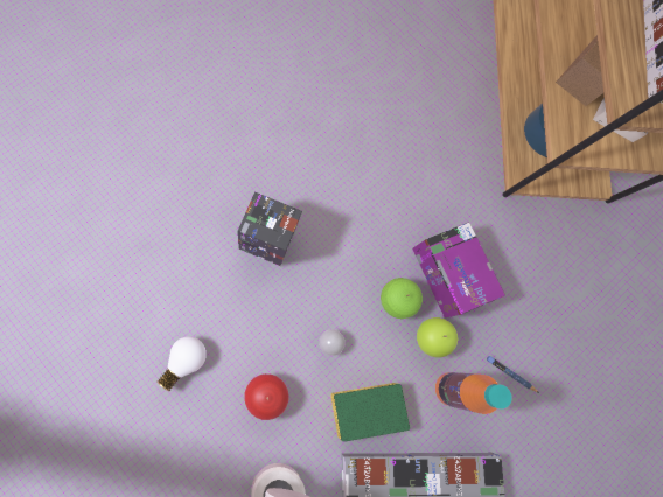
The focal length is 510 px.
- the bottle @ (472,392) observed depth (centimetres): 71.4
- the box @ (267,229) observed depth (centimetres): 71.7
- the sponge @ (369,412) observed depth (centimetres): 77.4
- pixel (489,166) observed depth (centimetres): 93.2
- pixel (28,488) observed depth (centimetres): 70.5
- pixel (593,102) observed depth (centimetres): 82.2
- range the box @ (267,229) to the bottle @ (472,392) (centimetres): 35.4
